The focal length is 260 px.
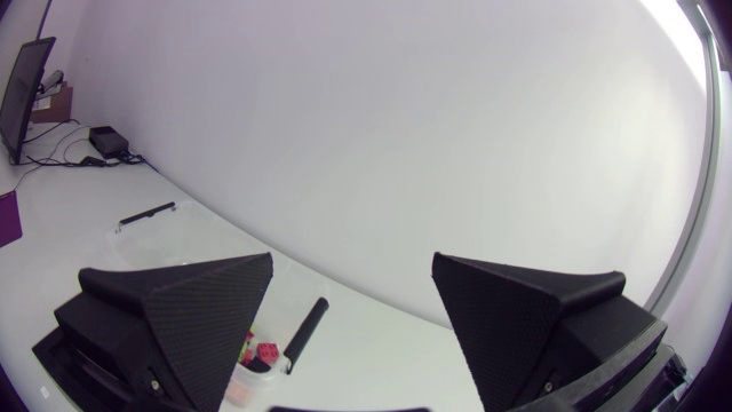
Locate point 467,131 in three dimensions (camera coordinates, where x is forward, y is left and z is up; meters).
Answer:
(0.489, -0.229, 0.127)

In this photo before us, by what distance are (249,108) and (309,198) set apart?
0.274m

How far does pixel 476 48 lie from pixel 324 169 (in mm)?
430

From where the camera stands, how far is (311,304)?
13.32 inches

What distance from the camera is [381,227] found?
1.918 ft

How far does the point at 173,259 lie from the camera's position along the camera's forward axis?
35.6 centimetres

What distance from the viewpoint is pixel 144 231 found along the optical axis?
0.281m

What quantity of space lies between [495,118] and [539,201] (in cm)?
21.5

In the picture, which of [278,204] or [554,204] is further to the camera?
[278,204]

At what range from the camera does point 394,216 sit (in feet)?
1.875

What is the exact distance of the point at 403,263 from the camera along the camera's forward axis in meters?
0.593

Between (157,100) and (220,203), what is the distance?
45.3 cm

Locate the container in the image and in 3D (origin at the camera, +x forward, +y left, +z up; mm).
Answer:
(196,234), at (366, 261, -67)

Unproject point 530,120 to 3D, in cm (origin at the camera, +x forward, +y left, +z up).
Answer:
(44.7, -37.0, 15.3)

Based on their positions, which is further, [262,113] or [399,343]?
[262,113]

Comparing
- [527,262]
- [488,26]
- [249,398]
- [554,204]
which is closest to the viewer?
[249,398]

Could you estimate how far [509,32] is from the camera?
15.95 inches

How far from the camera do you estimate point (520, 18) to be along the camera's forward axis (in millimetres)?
387
